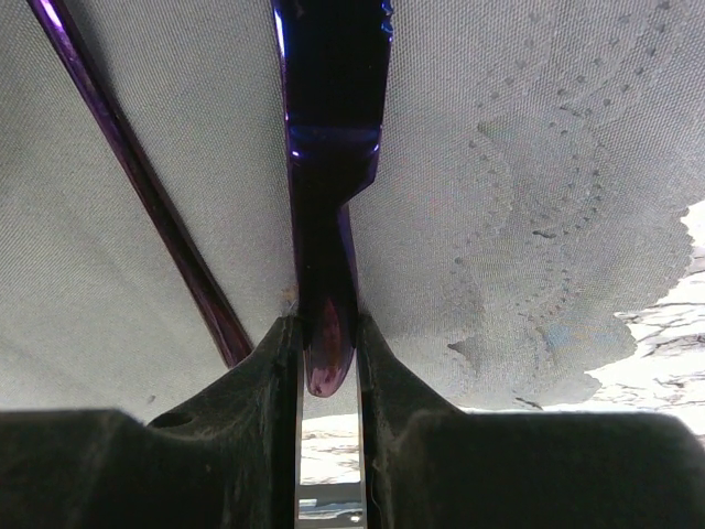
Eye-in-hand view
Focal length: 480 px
From the lens, the spot at pixel (682,269) is about 116 millimetres away.
From where the picture was taken, the spot at pixel (360,339) is about 121 millimetres away.
The vector from the spot at pixel (670,411) to the spot at pixel (360,339) has a length of 199 millimetres.
From where the picture was taken, the spot at pixel (64,378) is about 164 millimetres away.
Looking through the camera, the spot at pixel (214,31) is about 80 millimetres away.
Of the spot at pixel (670,411) and the spot at pixel (333,105), the lower depth value goes to the spot at pixel (333,105).
A straight line from the spot at pixel (682,269) to the spot at pixel (214,31) would be 117 millimetres long.
